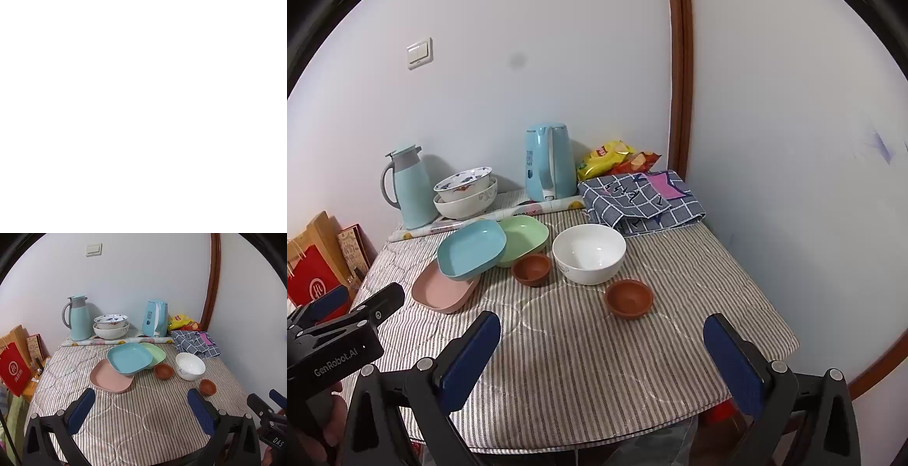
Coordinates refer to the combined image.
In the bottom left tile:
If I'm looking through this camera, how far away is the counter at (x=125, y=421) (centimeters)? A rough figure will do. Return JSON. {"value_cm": 25}
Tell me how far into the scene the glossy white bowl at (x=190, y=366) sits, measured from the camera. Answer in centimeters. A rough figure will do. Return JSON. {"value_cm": 42}
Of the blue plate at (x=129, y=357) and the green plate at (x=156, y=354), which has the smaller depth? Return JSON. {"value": "blue plate"}
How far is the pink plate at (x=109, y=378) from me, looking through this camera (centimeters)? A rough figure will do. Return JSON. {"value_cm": 36}
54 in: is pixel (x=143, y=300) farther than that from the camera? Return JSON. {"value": false}
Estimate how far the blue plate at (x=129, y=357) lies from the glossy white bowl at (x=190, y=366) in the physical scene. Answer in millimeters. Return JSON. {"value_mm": 246}
